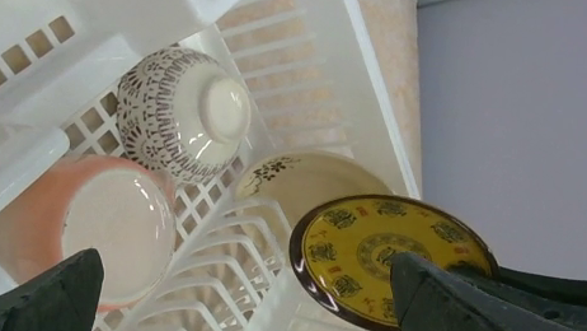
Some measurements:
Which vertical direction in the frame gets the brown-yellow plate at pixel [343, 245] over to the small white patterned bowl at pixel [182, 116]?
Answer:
up
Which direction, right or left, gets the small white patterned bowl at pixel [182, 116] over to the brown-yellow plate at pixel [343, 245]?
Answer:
right
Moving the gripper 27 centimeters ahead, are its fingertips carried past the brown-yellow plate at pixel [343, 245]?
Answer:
yep
